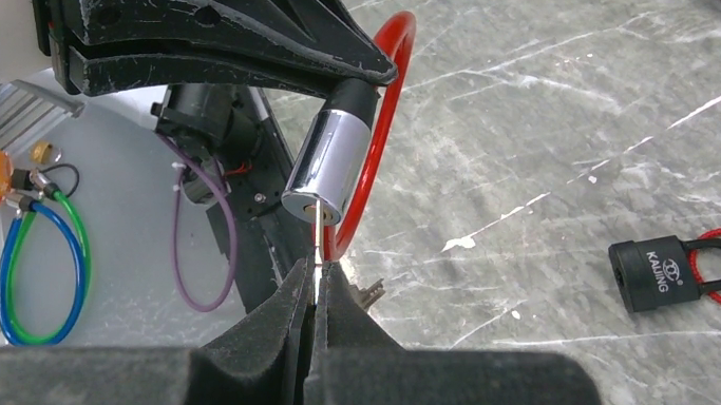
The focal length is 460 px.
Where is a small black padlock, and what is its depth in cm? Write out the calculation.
Location: (649, 262)
Endpoints: (674, 237), (685, 301)
Apparent size = sqrt((685 - 674)^2 + (301 - 237)^2) = 65 px
Physical size ≈ 5.1 cm
Distance = focal length * physical size / apparent size = 460 * 5.1 / 65 = 36.1 cm
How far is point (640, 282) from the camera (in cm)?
36.0
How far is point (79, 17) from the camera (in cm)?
14.4
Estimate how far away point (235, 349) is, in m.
0.076
